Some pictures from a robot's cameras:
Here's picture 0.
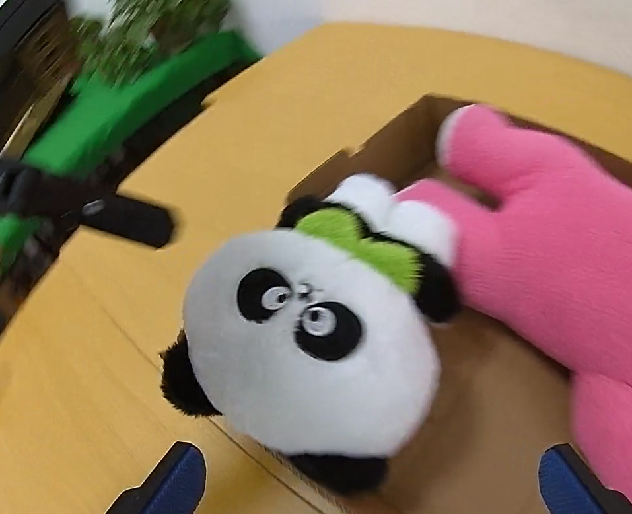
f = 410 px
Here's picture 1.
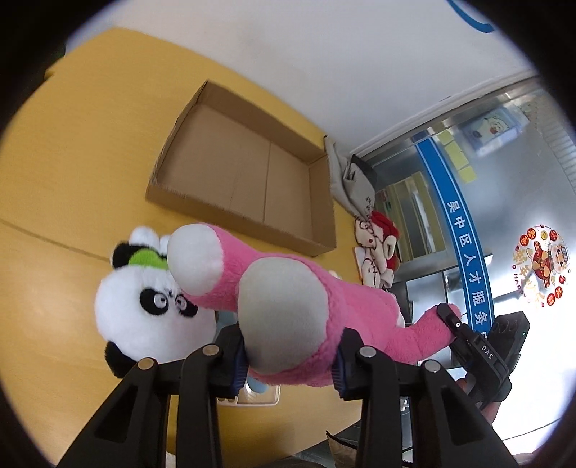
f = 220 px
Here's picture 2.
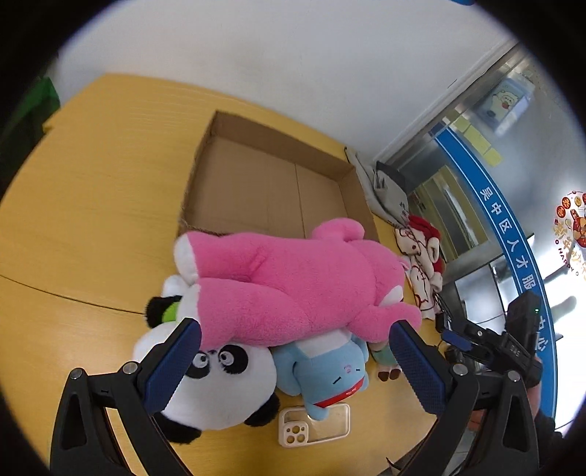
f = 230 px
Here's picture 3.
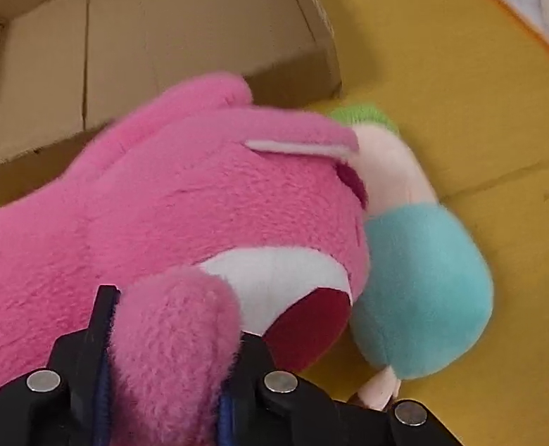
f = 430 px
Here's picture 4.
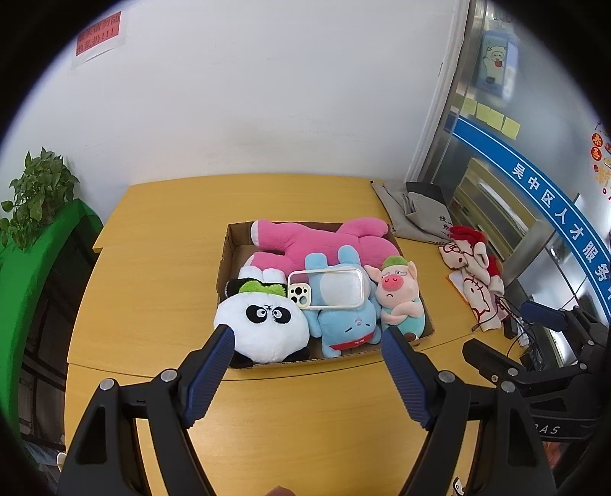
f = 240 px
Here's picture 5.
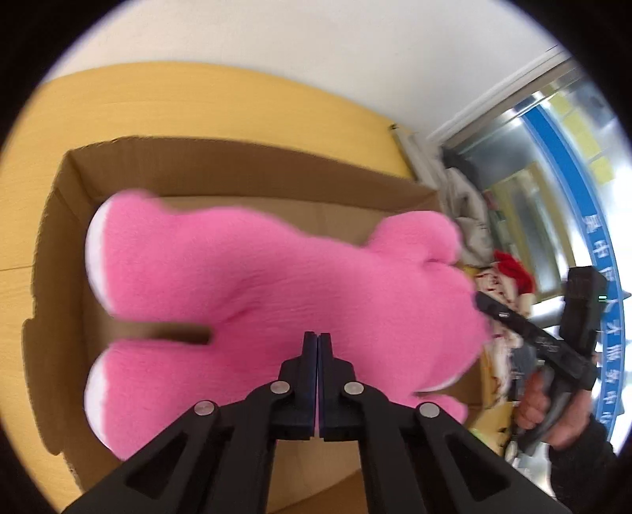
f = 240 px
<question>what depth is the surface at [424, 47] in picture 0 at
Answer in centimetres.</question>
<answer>Close to 66.8 centimeters.</answer>
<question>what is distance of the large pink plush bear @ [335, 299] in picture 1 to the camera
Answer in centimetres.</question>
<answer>10.2 centimeters, roughly.</answer>
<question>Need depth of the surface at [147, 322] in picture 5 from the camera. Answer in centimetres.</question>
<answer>Somewhere near 15.2 centimeters.</answer>
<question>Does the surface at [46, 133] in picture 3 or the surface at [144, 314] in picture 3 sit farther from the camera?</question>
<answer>Looks like the surface at [46, 133] in picture 3.</answer>
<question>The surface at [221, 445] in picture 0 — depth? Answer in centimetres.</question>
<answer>Maybe 31.7 centimeters.</answer>
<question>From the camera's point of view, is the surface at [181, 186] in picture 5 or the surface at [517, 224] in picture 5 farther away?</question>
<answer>the surface at [517, 224] in picture 5</answer>
